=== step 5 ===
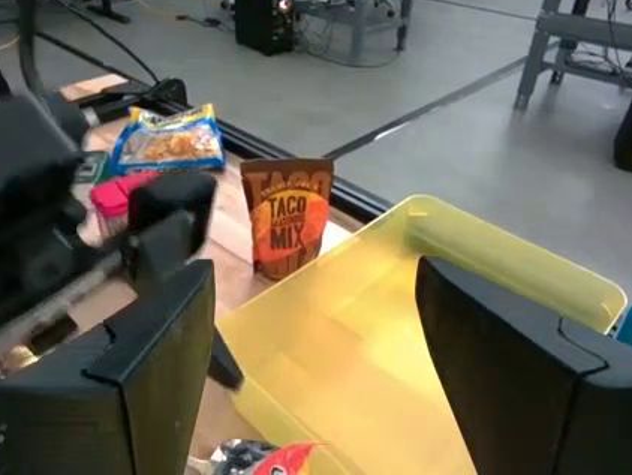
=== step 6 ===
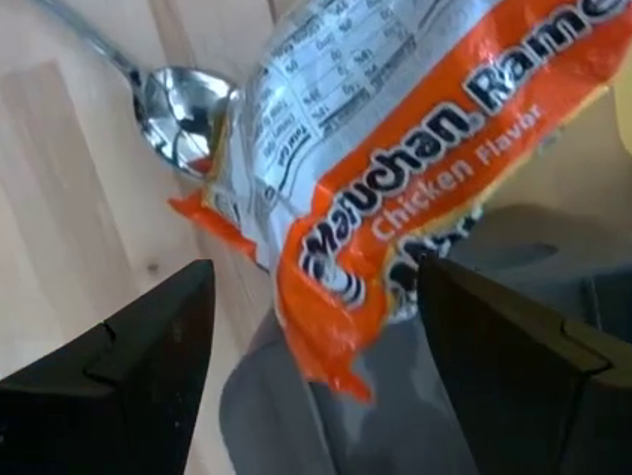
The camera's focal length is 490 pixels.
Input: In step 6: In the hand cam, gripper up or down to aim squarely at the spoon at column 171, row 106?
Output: Camera frame says up.
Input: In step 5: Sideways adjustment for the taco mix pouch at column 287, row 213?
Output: It's 6 millimeters left.
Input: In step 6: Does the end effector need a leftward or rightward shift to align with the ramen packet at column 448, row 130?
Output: Going by the photo, right.
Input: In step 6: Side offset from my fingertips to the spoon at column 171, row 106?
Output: Maybe 53 millimeters left.
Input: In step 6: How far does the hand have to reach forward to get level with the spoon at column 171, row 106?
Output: 95 millimeters in the pointing direction.
